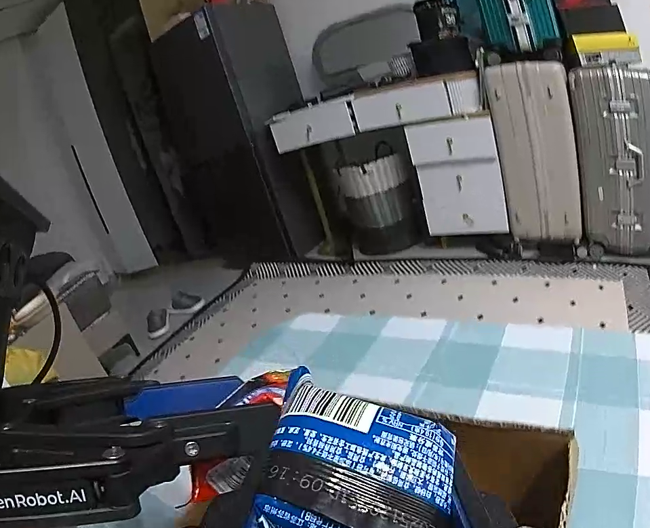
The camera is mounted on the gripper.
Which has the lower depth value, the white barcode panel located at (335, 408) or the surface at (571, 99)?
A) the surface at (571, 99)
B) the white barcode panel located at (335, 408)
B
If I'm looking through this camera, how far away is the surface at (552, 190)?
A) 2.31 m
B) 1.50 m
B
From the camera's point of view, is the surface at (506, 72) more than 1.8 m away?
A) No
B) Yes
A
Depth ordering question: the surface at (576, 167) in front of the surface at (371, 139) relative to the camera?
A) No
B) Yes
B
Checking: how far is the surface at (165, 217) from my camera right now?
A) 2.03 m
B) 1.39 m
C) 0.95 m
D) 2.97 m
D
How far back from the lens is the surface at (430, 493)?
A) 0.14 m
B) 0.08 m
B
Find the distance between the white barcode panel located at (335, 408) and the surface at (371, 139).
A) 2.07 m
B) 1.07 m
A
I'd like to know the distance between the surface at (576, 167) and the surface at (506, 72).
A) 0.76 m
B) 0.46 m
B
